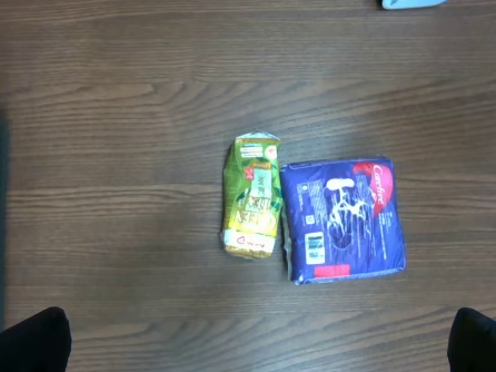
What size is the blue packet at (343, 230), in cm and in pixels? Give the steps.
Real size ≈ 12.5 cm
Opposite edges: (338, 161), (347, 278)
Size in pixels = √((347 − 338)² + (278 − 161)²) = 117 px
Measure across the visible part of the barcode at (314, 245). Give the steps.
Real size ≈ 3.1 cm
Opposite edges: (314, 233), (315, 263)
Size in pixels = √((315 − 314)² + (263 − 233)²) = 30 px
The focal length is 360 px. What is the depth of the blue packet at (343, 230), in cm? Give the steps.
Distance from the camera = focal length × real size ÷ size in pixels = 360 × 12.5 ÷ 117 = 38.5 cm
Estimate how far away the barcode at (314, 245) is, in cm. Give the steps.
Distance from the camera = focal length × real size ÷ size in pixels = 360 × 3.1 ÷ 30 = 37.2 cm
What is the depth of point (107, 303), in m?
0.42
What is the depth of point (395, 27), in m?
0.45
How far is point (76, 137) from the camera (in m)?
0.43
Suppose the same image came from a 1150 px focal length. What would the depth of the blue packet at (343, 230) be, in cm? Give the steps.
Distance from the camera = focal length × real size ÷ size in pixels = 1150 × 12.5 ÷ 117 = 122.9 cm
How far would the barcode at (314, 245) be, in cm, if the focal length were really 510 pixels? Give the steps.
Distance from the camera = focal length × real size ÷ size in pixels = 510 × 3.1 ÷ 30 = 52.7 cm
